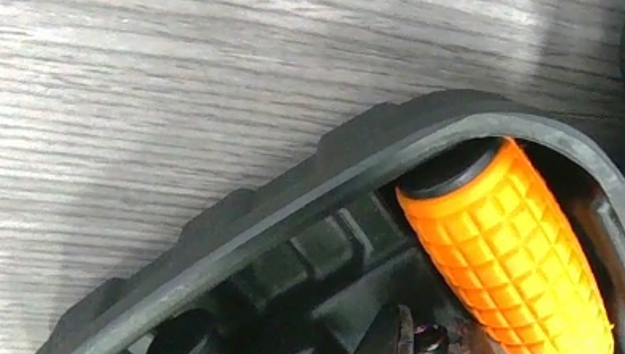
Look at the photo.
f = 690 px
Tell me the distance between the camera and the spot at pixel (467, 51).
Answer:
13.8 centimeters
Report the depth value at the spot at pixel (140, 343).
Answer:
14.8 centimeters
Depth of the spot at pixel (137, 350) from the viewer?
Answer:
14.9 centimeters
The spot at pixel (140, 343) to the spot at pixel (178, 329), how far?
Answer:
1.0 centimeters
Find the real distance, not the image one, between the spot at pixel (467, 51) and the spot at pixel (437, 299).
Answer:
5.3 centimeters
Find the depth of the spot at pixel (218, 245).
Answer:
12.5 centimeters
